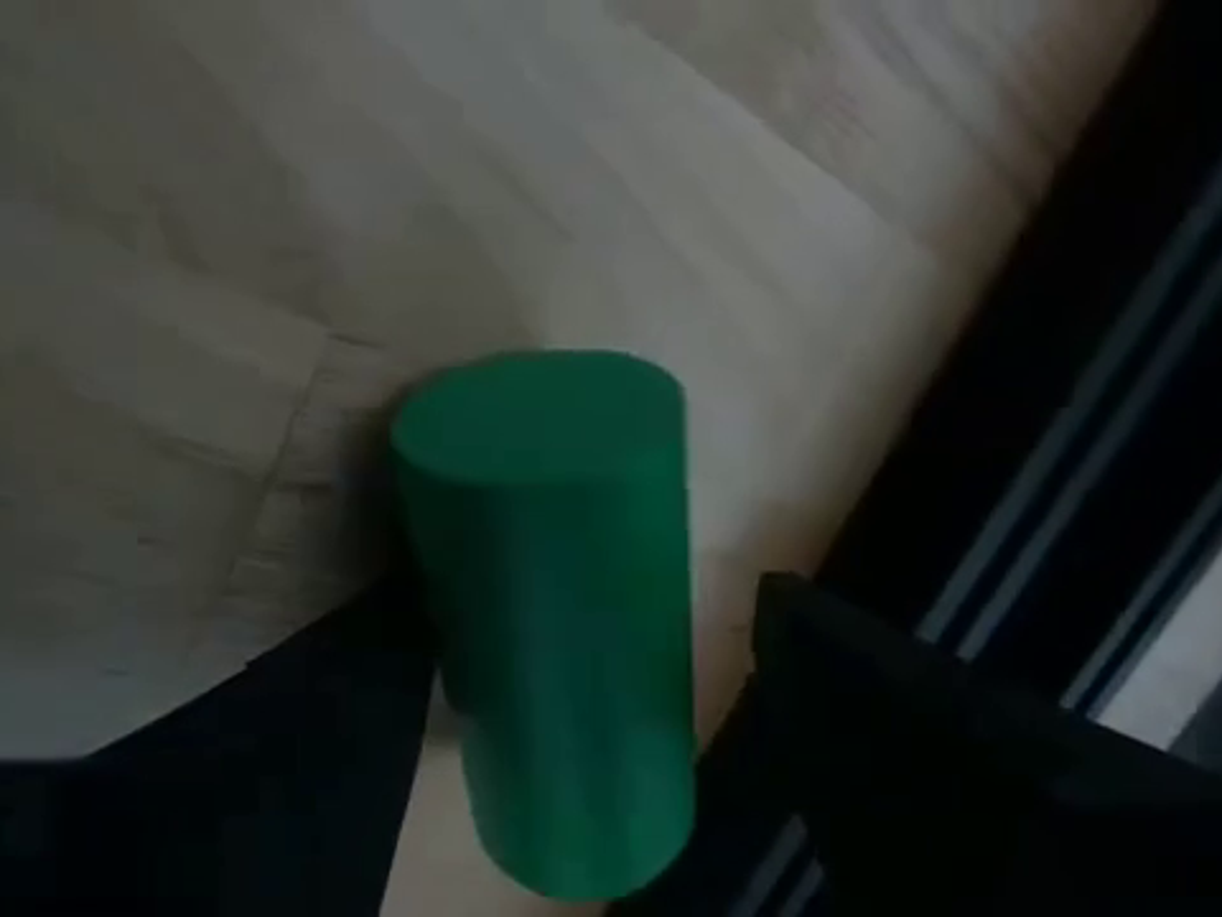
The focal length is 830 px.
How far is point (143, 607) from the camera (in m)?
0.085
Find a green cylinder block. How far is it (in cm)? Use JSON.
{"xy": [540, 434], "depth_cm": 8.0}
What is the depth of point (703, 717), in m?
0.133
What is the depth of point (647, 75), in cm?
8.6
